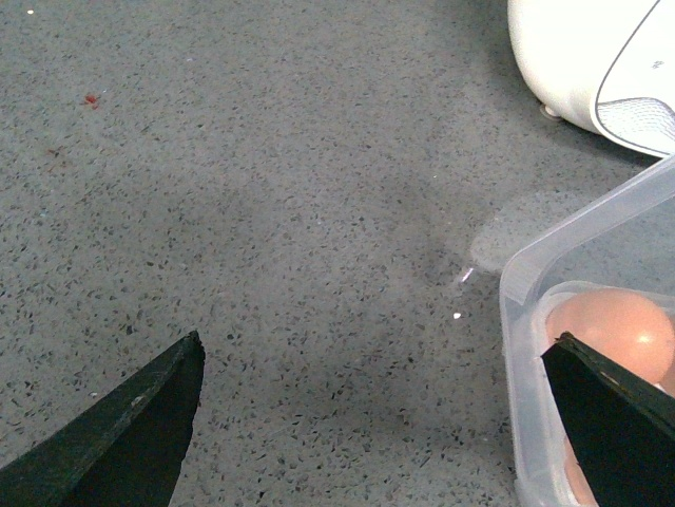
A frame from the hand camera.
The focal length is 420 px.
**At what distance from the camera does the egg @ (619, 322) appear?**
5.8 in

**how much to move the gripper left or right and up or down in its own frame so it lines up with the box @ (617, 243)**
6.3 in right, 1.9 in down

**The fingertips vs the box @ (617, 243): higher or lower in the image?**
lower

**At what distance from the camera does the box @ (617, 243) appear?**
9.9 in

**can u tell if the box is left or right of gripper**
right

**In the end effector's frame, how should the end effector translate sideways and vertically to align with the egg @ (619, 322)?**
3.6 in right, 0.9 in down

